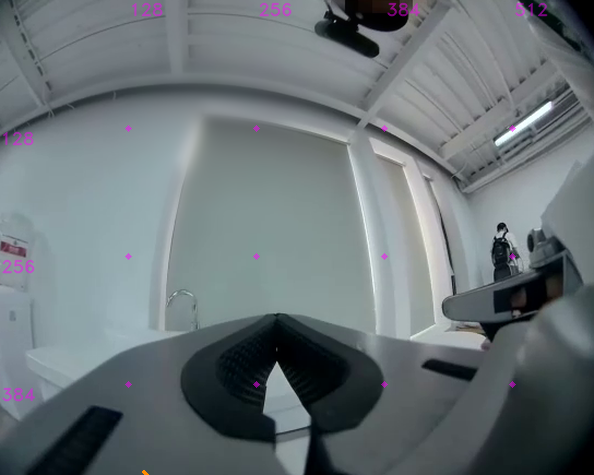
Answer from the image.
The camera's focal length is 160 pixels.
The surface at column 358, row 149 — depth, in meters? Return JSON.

{"estimate_m": 1.62}

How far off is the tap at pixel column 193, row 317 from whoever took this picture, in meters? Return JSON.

{"estimate_m": 0.61}

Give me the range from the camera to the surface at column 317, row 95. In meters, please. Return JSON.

{"estimate_m": 1.29}

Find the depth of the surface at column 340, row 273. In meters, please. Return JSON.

{"estimate_m": 1.23}

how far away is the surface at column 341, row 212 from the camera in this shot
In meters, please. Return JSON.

{"estimate_m": 1.40}

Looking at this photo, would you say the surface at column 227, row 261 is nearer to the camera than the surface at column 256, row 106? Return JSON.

{"estimate": true}

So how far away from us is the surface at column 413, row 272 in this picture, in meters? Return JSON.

{"estimate_m": 1.55}

